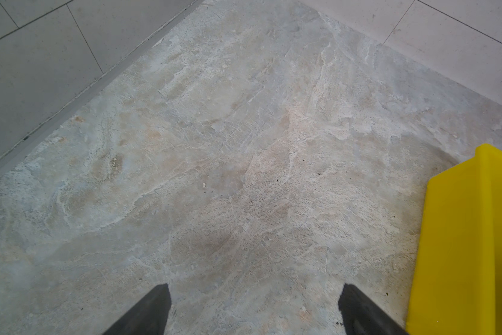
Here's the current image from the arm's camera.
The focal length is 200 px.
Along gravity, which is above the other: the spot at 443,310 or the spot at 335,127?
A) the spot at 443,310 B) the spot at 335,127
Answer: A
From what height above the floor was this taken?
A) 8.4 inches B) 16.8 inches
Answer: A
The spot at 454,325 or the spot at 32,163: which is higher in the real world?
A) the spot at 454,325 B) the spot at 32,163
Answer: A
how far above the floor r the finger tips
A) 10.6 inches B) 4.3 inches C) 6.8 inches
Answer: B
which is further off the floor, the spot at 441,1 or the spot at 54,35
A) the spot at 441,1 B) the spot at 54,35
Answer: A
